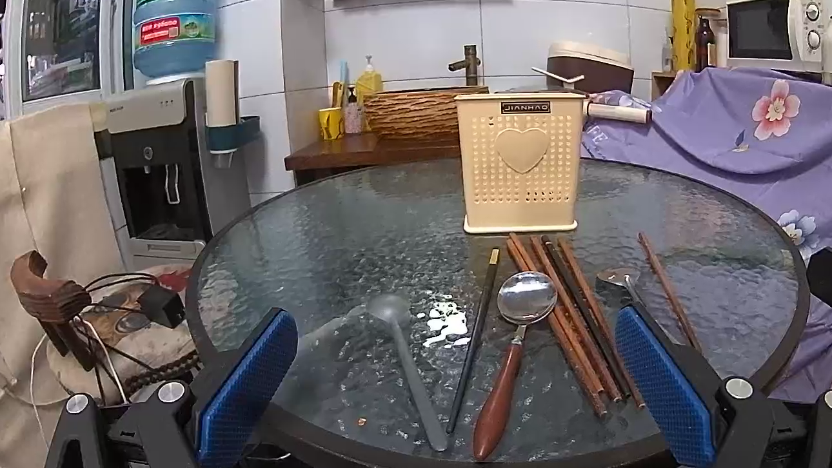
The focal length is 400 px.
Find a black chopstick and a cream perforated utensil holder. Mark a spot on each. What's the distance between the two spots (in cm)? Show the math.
Black chopstick: at (492, 265), depth ≈ 36.8 cm
Cream perforated utensil holder: at (521, 142), depth ≈ 42.1 cm
Offset across the image ≈ 12.7 cm
Depth offset = 42.1 - 36.8 = 5.3 cm
Straight-line distance = sqrt(offset across the image^2 + depth offset^2) = sqrt(12.7^2 + 5.3^2) = 13.8 cm
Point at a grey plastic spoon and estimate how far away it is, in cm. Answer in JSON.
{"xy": [388, 308], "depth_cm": 31.4}
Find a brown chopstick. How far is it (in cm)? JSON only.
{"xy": [650, 253], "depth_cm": 36.9}
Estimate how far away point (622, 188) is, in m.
0.607
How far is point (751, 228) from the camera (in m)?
0.410
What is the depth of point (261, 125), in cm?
105.9
